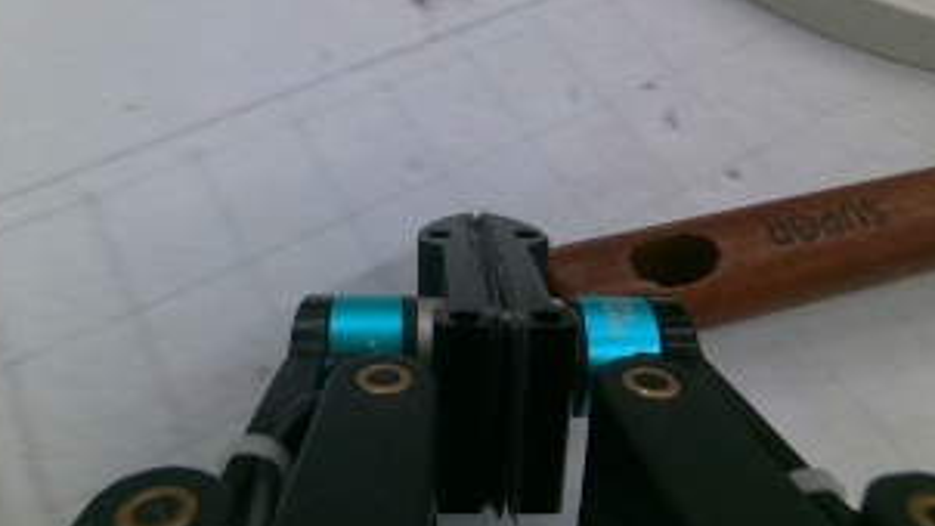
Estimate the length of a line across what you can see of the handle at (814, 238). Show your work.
Physical size ≈ 1.7 cm
Opposite edges: (806, 196), (827, 296)
Size in pixels = √((827 - 806)² + (296 - 196)²) = 102 px
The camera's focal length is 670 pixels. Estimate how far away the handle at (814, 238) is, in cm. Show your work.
Depth = focal length · physical size / size in pixels = 670 · 1.7 / 102 = 11.2 cm
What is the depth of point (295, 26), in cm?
14.4
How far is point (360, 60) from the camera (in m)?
0.14
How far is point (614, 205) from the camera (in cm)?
12.8
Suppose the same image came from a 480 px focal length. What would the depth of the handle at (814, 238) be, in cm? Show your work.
Depth = focal length · physical size / size in pixels = 480 · 1.7 / 102 = 8.0 cm
